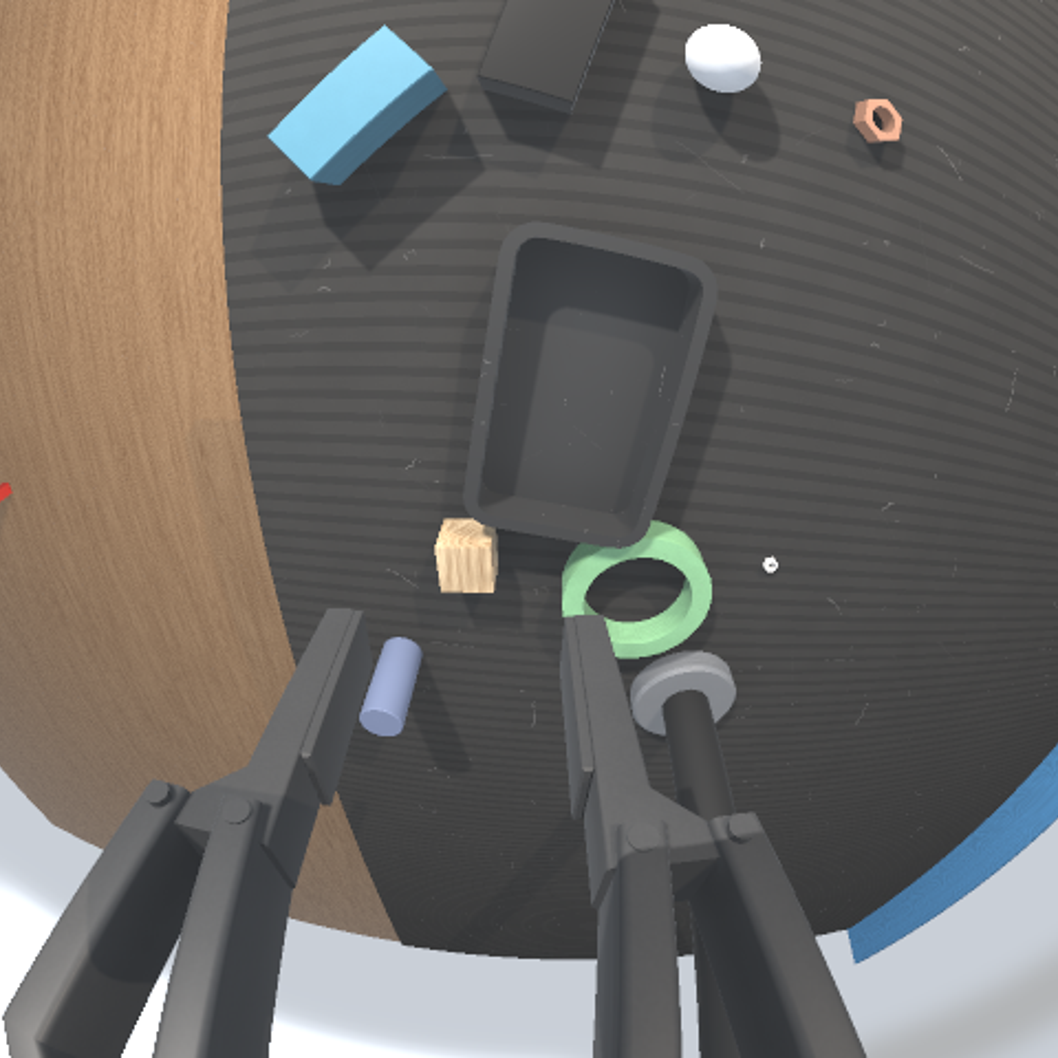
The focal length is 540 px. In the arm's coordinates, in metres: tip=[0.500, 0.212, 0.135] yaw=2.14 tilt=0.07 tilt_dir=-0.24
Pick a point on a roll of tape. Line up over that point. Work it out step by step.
Roll of tape: at (653, 627)
Where the gripper would land: (514, 379)
Gap right in the picture ≈ 0.108 m
Gap up in the picture ≈ -0.177 m
Picture right, in the arm's axes = (cos(yaw), sin(yaw)) = (cos(2.14), sin(2.14)) = (-0.539, 0.842)
Picture up, in the arm's axes = (-sin(yaw), cos(yaw)) = (-0.842, -0.539)
Move = gap right × picture right + gap up × picture up = 0.108 × (-0.539, 0.842) + (-0.177) × (-0.842, -0.539) = (0.091, 0.186) m
New position = tip + move = (0.500, 0.212) + (0.091, 0.186) = (0.591, 0.398) m
Length of the move = √(0.091² + 0.186²) = 0.207 m
Lined up before the move (within 0.02 m)? 0.207 ≥ 0.02, so no
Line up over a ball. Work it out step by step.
Ball: at (724, 58)
Where the gripper would land: (514, 379)
Gap right in the picture ≈ 0.101 m
Gap up in the picture ≈ 0.188 m
Picture right, in the arm's axes = (cos(yaw), sin(yaw)) = (cos(2.14), sin(2.14)) = (-0.539, 0.842)
Picture up, in the arm's axes = (-sin(yaw), cos(yaw)) = (-0.842, -0.539)
Move = gap right × picture right + gap up × picture up = 0.101 × (-0.539, 0.842) + 0.188 × (-0.842, -0.539) = (-0.213, -0.016) m
New position = tip + move = (0.500, 0.212) + (-0.213, -0.016) = (0.287, 0.196) m
Length of the move = √((-0.213)² + (-0.016)²) = 0.214 m
Lined up before the move (within 0.02 m)? 0.214 ≥ 0.02, so no
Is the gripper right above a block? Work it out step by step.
Block: at (358, 109)
Where the gripper would land: (514, 379)
Gap right in the picture ≈ -0.074 m
Gap up in the picture ≈ 0.153 m
Picture right, in the arm's axes = (cos(yaw), sin(yaw)) = (cos(2.14), sin(2.14)) = (-0.539, 0.842)
Picture up, in the arm's axes = (-sin(yaw), cos(yaw)) = (-0.842, -0.539)
Move = gap right × picture right + gap up × picture up = -0.074 × (-0.539, 0.842) + 0.153 × (-0.842, -0.539) = (-0.089, -0.145) m
New position = tip + move = (0.500, 0.212) + (-0.089, -0.145) = (0.411, 0.067) m
Length of the move = √((-0.089)² + (-0.145)²) = 0.170 m
Lined up (within 0.02 m)? 0.170 ≥ 0.02, so no
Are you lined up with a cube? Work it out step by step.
Cube: at (466, 556)
Where the gripper would land: (514, 379)
Gap right in the picture ≈ -0.026 m
Gap up in the picture ≈ -0.104 m
Picture right, in the arm's axes = (cos(yaw), sin(yaw)) = (cos(2.14), sin(2.14)) = (-0.539, 0.842)
Picture up, in the arm's axes = (-sin(yaw), cos(yaw)) = (-0.842, -0.539)
Move = gap right × picture right + gap up × picture up = -0.026 × (-0.539, 0.842) + (-0.104) × (-0.842, -0.539) = (0.102, 0.034) m
New position = tip + move = (0.500, 0.212) + (0.102, 0.034) = (0.602, 0.246) m
Length of the move = √(0.102² + 0.034²) = 0.108 m
Lined up (within 0.02 m)? 0.108 ≥ 0.02, so no
